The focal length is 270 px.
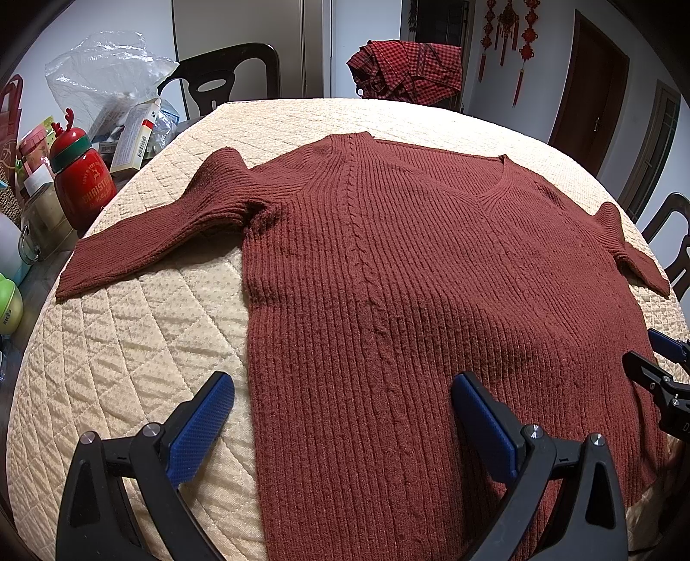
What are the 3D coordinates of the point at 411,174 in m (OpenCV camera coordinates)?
(0.064, -0.112, 0.219)

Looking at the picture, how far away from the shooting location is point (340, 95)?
133.6cm

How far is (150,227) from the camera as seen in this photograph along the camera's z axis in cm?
17.4

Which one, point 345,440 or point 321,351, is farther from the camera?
point 321,351

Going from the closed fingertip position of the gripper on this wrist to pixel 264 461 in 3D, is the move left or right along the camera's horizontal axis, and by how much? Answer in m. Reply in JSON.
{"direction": "left", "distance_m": 0.030}

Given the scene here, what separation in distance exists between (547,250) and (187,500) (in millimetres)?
282

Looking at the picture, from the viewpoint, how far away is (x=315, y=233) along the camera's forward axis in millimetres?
157

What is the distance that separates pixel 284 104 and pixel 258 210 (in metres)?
0.439

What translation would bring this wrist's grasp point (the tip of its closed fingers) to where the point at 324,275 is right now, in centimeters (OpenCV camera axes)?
(-0.8, -4.6, 0.7)

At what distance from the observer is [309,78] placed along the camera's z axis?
775 millimetres

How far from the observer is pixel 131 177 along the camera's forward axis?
0.938ft

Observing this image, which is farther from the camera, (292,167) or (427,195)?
(292,167)

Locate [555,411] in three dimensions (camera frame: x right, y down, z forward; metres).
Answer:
(0.105, 0.056, 0.089)

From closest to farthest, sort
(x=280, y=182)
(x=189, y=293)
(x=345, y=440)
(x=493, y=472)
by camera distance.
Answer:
1. (x=493, y=472)
2. (x=345, y=440)
3. (x=189, y=293)
4. (x=280, y=182)

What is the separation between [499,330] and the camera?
111 millimetres

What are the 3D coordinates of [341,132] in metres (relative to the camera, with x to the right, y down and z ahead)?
(0.001, -0.217, 0.305)

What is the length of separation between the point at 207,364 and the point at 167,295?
0.060 meters

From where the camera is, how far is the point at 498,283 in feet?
0.459

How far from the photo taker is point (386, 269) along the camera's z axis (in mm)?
140

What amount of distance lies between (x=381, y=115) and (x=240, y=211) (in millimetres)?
360

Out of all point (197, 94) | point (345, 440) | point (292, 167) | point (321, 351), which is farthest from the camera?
point (197, 94)

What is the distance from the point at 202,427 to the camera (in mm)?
78

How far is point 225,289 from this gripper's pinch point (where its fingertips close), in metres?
0.079

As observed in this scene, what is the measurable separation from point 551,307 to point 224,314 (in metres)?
0.196

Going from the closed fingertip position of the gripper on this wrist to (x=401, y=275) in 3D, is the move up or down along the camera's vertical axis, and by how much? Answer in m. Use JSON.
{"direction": "up", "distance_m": 0.046}

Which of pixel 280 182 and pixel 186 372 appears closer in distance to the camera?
pixel 186 372
